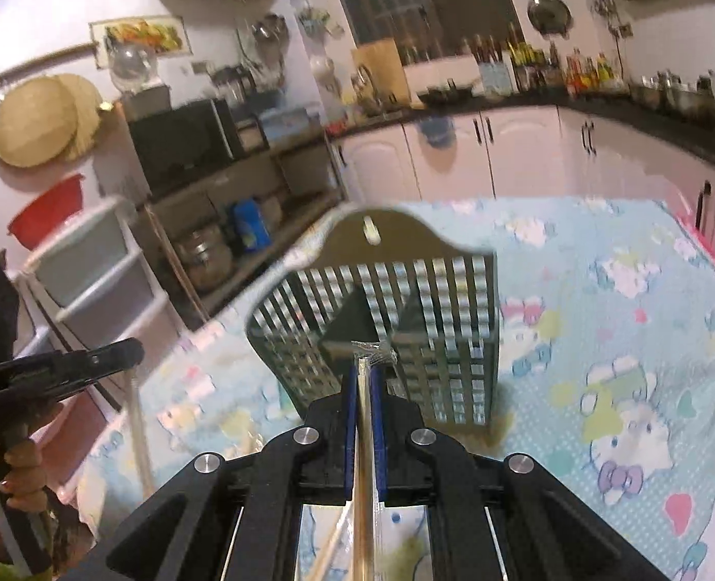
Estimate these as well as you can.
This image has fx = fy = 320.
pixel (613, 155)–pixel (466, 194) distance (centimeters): 94.6
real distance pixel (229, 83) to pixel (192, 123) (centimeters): 35.8
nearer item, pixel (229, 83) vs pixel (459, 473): pixel (459, 473)
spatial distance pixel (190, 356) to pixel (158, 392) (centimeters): 7.8
